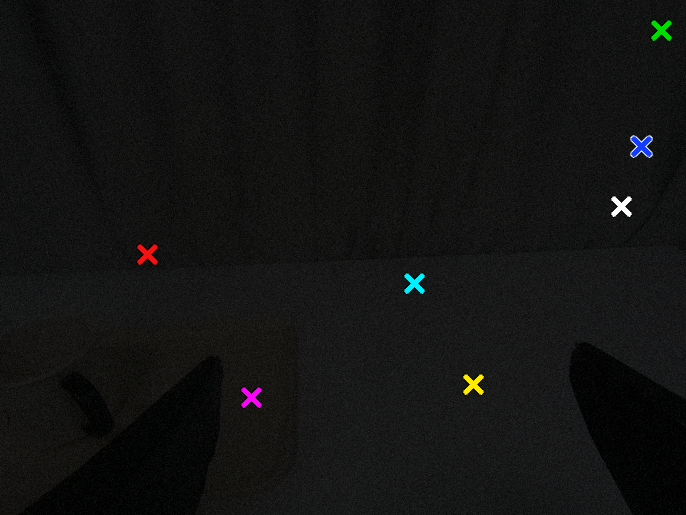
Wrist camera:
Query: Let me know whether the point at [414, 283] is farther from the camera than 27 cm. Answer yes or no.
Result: yes
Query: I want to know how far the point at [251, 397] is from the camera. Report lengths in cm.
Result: 42.5
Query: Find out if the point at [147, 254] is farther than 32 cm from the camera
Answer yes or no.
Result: yes
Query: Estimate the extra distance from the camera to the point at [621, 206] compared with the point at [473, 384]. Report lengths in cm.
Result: 17.9
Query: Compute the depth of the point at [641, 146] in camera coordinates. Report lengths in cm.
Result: 55.9
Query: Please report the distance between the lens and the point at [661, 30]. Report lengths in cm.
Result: 47.2
